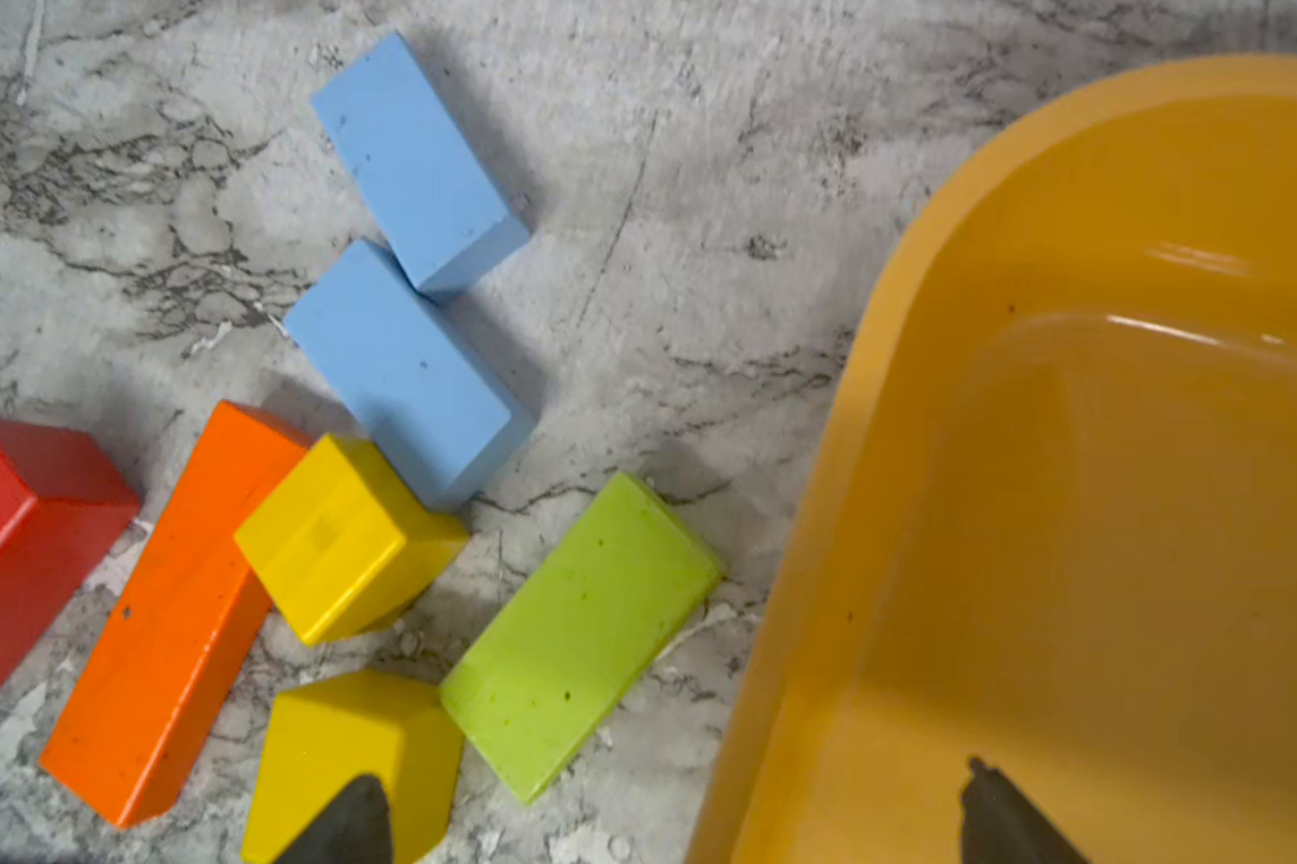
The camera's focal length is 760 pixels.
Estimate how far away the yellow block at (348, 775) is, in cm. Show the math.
Actual size ≈ 3.9 cm
Endpoints: (262, 756), (453, 798)
Size in pixels = sqrt((453 - 262)^2 + (798 - 756)^2) = 196 px
Distance from the camera = focal length * actual size / size in pixels = 760 * 3.9 / 196 = 15.1 cm
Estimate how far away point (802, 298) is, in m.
0.18
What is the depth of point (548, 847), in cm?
16.7
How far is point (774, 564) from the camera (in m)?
0.17
